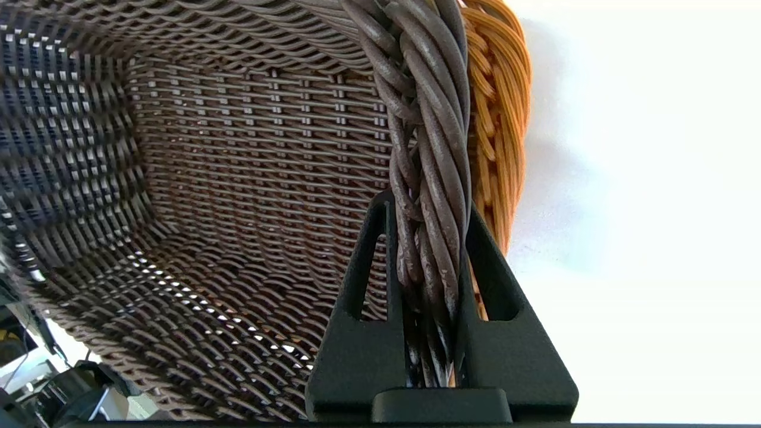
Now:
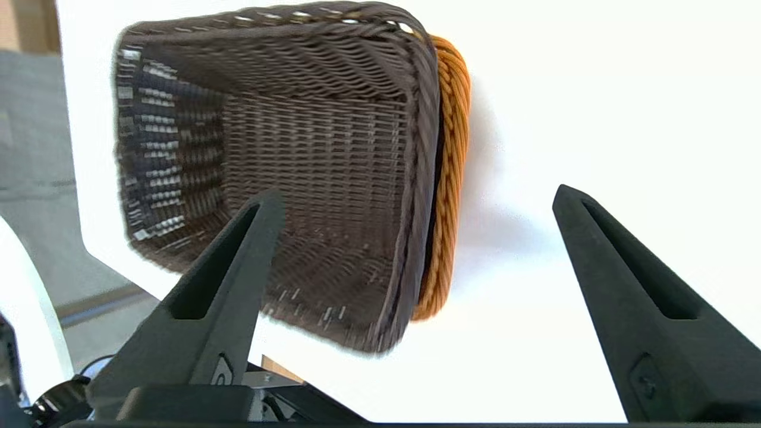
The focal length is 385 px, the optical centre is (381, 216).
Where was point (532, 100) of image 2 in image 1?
[655, 25]
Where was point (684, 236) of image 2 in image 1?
out of view
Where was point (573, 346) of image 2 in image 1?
[672, 385]
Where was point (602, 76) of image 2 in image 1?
out of view
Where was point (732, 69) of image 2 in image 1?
out of view
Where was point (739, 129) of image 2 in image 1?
out of view
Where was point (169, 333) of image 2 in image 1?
on the gripper
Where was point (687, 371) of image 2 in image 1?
on the gripper
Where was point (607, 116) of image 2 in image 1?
out of view
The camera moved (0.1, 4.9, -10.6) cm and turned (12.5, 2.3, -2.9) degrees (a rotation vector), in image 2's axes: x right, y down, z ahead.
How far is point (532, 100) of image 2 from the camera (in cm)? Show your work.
In image 1: (655, 25)
Lens distortion: small
With the camera's turn undone = (655, 25) rotated by (-12.5, -2.3, 2.9) degrees = (620, 136)
Parallax in x = 620 - 532 = 88 px
Pixels from centre = 620 - 381 = 239 px
Depth = (focal length · move right - pixels from centre · move ahead) / parallax = (385 · 0.1 - 239 · (-10.6)) / 88 = (38.5 - (-2533.4)) / 88 = 2571.9 / 88 = 29.2 cm
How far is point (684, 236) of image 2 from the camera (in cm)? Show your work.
In image 1: out of view, so can't triangulate
Estimated depth ≈ 25.8 cm
